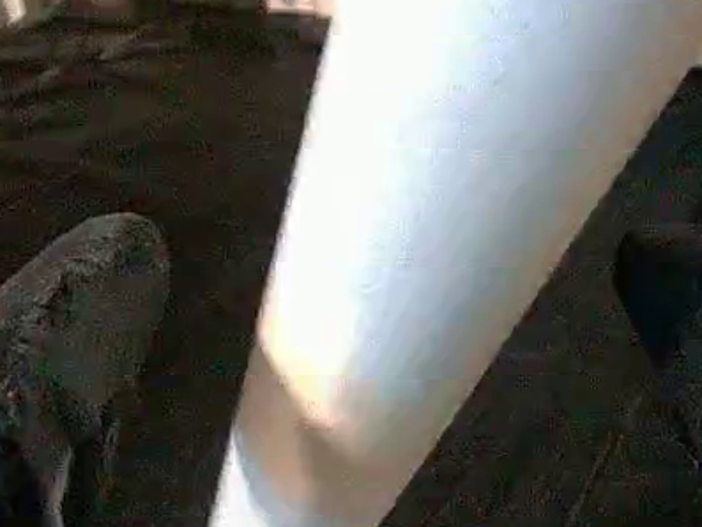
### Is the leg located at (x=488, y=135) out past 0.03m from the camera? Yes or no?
yes

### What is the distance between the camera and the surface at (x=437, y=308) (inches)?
It's roughly 3.2in from the lens.

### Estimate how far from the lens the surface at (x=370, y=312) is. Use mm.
Somewhere near 83mm.

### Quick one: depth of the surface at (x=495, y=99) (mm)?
The surface at (x=495, y=99) sits about 65mm away.

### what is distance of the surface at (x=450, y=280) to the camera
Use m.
About 0.078m.

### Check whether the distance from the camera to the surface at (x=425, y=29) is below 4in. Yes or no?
yes

